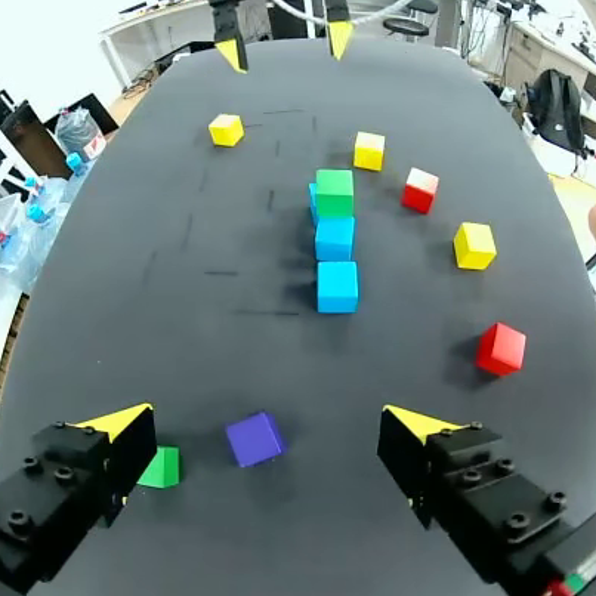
The blue cube at 337,290 is the destination. Which way should the red cube at 503,342 be pushed: left or right?
(a) left
(b) right
=> (a)
Getting the red cube at 503,342 to the green cube at 334,182 means moving it which way on screen, right or left?
(a) left
(b) right
=> (a)
Is the width of the blue cube at 337,290 larger than 4 cm?
(a) No
(b) Yes
=> (a)
From the yellow cube at 476,252, in which camera directions and by how much does the purple cube at 256,441 lie? Left/right, up/down, forward/back please.
(a) left: 19 cm, then down: 13 cm, then back: 3 cm
(b) right: 19 cm, then up: 13 cm, then back: 3 cm
(c) left: 19 cm, then up: 13 cm, then back: 3 cm
(d) right: 19 cm, then down: 13 cm, then back: 3 cm
=> (a)
To land on the purple cube at 256,441, should the green cube at 334,182 move up or down on screen?
(a) down
(b) up
=> (a)
When the blue cube at 337,290 is moved to the green cube at 334,182, is the motion up or down in the image?
(a) up
(b) down
=> (a)
